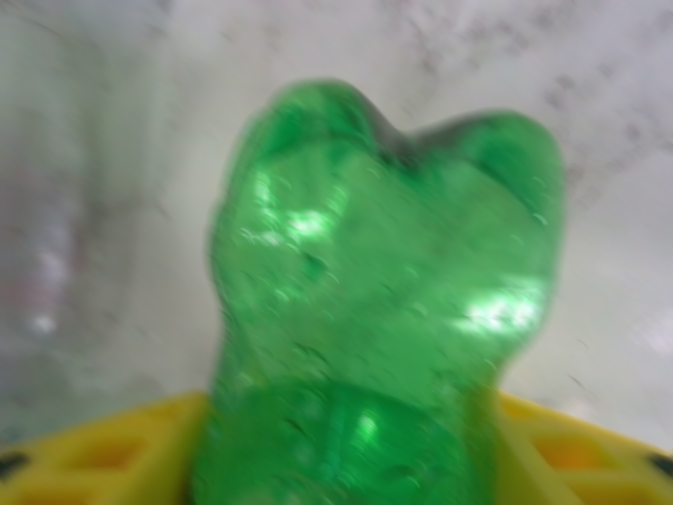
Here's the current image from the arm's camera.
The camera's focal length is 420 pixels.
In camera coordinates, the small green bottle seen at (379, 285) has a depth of 69 millimetres.
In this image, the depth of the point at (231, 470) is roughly 64 millimetres.
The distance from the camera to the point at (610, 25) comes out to 108 millimetres.
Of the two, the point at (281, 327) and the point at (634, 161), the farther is the point at (634, 161).
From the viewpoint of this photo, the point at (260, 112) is 131 millimetres away.
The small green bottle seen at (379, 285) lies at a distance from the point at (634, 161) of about 87 millimetres.
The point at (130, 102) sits 144 millimetres from the camera.
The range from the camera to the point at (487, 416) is 73 millimetres.
